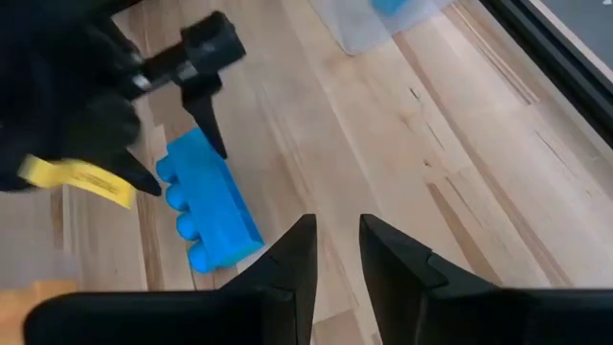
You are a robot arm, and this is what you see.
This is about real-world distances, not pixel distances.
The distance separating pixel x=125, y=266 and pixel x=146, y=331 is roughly 31.3 centimetres.
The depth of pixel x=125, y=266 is 29.6 centimetres.
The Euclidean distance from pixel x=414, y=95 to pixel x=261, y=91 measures 15.8 centimetres.
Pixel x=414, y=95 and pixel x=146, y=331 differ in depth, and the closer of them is pixel x=146, y=331.
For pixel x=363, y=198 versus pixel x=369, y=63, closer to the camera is pixel x=363, y=198.
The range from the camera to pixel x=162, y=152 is 33.6 centimetres.
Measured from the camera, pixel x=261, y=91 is 33.7 centimetres away.
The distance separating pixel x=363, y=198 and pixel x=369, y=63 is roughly 14.4 centimetres.
